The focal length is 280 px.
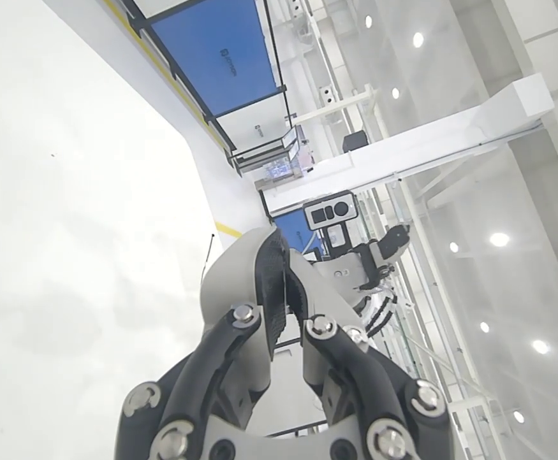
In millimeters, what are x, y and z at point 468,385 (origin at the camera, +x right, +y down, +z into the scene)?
(2824, 2329, 4186)

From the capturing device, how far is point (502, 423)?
3.93 metres

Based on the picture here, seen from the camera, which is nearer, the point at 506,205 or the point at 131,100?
the point at 131,100

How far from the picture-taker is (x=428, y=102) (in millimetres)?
3733

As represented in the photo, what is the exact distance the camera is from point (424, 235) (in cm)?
463.6

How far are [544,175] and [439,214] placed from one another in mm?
1654

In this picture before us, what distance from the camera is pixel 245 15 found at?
2041 millimetres

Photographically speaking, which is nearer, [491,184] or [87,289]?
[87,289]

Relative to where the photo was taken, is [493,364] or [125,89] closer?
[125,89]

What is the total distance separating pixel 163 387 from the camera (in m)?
0.08

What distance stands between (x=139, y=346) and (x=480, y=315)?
478.6cm

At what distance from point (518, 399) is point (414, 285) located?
74.80 inches

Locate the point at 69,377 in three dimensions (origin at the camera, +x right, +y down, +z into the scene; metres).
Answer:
(-0.168, 0.118, 0.223)

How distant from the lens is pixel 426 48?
139.15 inches

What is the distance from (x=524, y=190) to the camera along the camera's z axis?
2906 mm

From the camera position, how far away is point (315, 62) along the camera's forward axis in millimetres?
4460

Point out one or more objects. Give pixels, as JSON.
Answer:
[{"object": "zip tie", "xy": [211, 250]}]

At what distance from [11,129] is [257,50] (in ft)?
8.34
